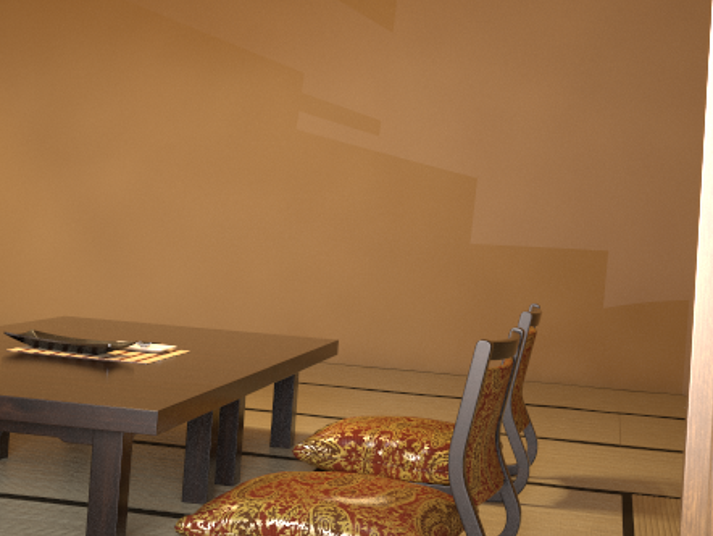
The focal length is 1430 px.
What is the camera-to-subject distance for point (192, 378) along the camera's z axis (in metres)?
3.55

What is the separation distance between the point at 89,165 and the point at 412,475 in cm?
415

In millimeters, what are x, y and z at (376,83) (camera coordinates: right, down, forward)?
(107, -974, 7498)

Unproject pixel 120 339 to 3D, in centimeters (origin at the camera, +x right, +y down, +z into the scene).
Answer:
(-72, 22, 438)

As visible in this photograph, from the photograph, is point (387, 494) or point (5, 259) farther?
point (5, 259)

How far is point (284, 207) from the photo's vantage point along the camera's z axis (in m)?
7.60

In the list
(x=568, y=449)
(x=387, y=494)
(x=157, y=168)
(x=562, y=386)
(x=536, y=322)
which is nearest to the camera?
(x=387, y=494)

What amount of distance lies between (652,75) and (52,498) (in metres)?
4.47

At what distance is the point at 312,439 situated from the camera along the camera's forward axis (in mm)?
4207

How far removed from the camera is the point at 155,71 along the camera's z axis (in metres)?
7.71

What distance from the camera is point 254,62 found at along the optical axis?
761 centimetres

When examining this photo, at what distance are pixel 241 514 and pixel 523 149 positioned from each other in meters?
4.53

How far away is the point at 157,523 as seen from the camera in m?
3.55

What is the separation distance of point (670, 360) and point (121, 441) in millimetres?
4667

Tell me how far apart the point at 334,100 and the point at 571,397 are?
201 centimetres

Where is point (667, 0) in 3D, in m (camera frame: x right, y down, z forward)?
(1.58, -1.36, 7.23)

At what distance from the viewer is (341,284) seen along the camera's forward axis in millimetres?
7558

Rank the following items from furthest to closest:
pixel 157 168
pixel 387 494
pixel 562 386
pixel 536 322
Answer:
pixel 157 168, pixel 562 386, pixel 536 322, pixel 387 494

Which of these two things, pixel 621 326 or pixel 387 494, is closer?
pixel 387 494

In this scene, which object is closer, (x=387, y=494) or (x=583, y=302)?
(x=387, y=494)

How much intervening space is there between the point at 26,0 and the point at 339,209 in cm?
212

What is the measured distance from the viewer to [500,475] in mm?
3332

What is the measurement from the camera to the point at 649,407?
261 inches
